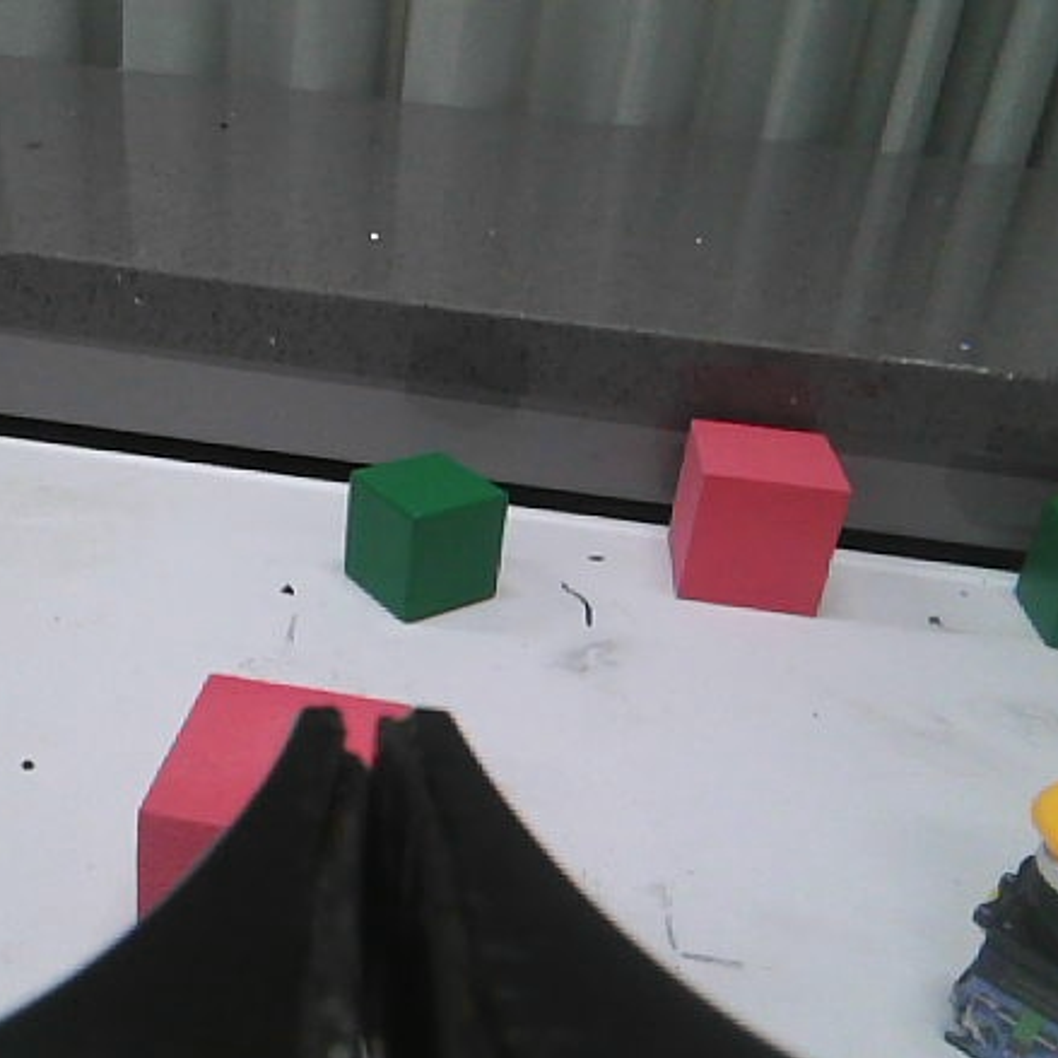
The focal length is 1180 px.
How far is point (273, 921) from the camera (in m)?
0.08
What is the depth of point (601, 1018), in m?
0.07
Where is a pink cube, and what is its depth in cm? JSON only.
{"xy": [762, 495], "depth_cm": 48.5}
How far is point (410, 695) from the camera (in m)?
0.43
